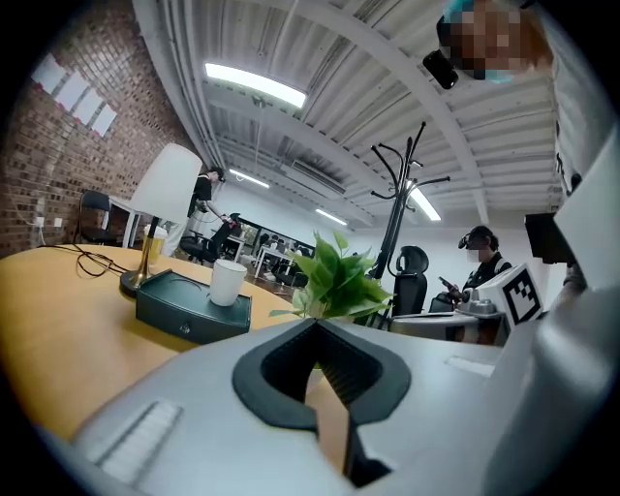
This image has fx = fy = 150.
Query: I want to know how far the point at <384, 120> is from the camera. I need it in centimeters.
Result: ~149.3 centimeters.
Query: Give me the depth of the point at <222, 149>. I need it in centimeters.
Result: ~289.5 centimeters.
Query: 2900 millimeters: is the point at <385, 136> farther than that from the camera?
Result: No.
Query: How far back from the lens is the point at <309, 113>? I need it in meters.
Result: ~1.803 meters.
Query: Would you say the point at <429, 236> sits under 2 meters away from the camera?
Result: No.
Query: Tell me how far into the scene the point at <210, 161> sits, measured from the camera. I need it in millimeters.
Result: ~3438 millimeters.
